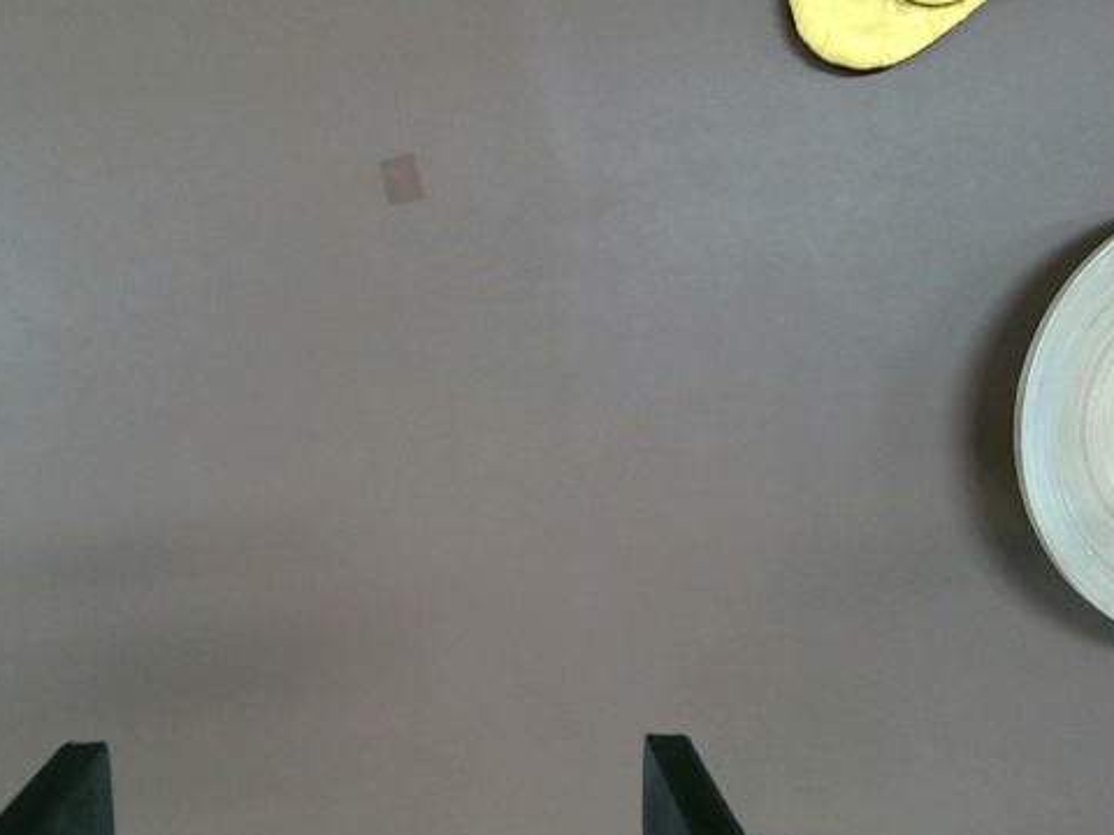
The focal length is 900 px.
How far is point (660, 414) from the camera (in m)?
0.60
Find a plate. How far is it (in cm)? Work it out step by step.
Location: (1094, 427)
Edge pixels: (1095, 253), (1095, 604)
Size in the image = 604 − 253 = 351 px
Actual size ≈ 22.1 cm
Distance from the camera = focal length × actual size / size in the image = 900 × 22.1 / 351 = 56.7 cm
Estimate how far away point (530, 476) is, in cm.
60.2
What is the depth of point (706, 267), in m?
0.59
